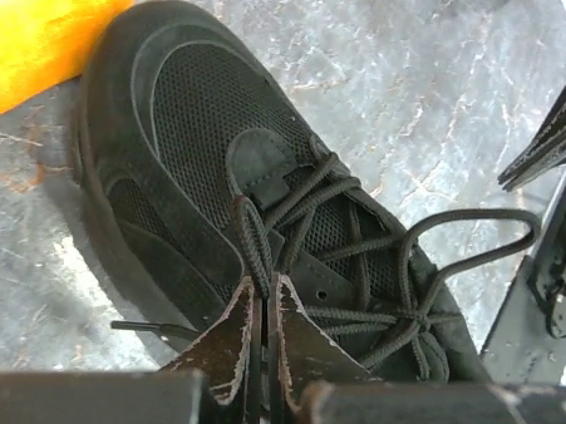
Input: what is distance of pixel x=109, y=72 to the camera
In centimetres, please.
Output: approximately 18.7 centimetres
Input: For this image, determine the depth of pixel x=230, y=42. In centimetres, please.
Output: approximately 21.1 centimetres
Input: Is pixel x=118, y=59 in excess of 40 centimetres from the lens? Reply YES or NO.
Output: NO
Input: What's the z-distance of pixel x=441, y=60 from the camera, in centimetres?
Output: approximately 41.5 centimetres
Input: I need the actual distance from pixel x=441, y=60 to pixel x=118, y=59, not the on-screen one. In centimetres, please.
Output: approximately 30.7 centimetres
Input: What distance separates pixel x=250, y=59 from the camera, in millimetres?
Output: approximately 213 millimetres
